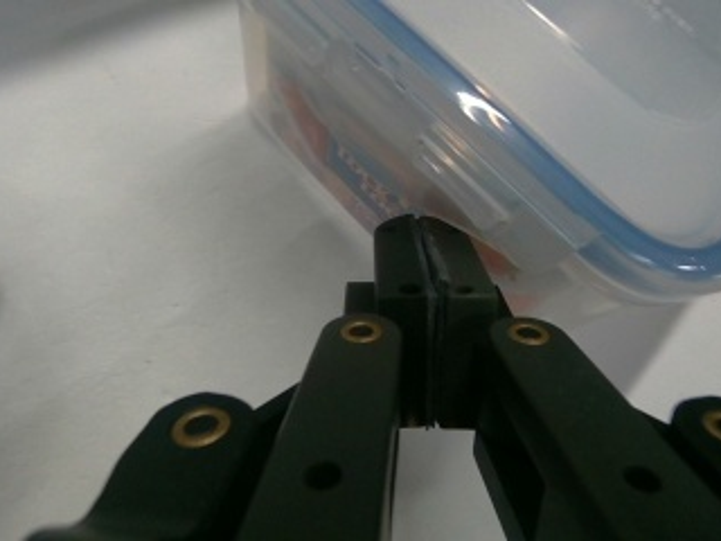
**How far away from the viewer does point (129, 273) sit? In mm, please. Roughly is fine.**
122 millimeters.

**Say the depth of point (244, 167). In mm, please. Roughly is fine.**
140 millimeters.

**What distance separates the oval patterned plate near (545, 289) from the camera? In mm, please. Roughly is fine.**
I don't see the oval patterned plate anywhere in the frame.

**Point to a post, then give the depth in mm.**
I can't tell, because I don't see any post.

